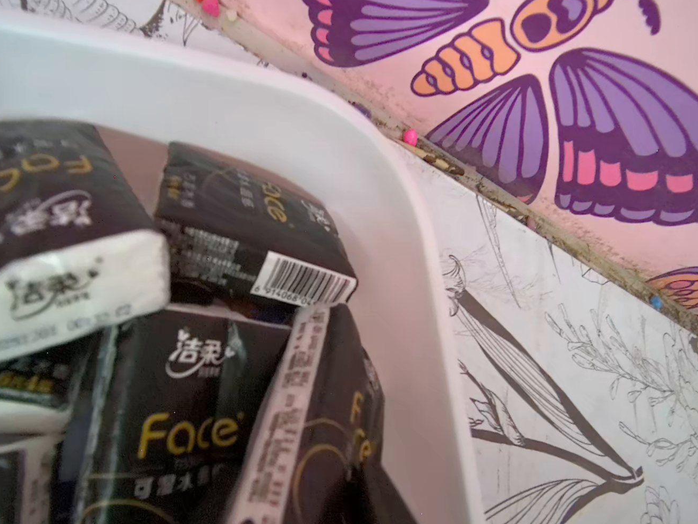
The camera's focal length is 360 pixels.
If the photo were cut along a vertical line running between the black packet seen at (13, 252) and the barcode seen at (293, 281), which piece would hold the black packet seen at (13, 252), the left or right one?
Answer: left
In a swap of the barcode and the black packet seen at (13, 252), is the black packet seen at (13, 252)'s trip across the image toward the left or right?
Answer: right
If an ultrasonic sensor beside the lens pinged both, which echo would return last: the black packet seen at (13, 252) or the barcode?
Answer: the barcode
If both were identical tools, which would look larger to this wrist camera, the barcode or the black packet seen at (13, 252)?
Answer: the black packet
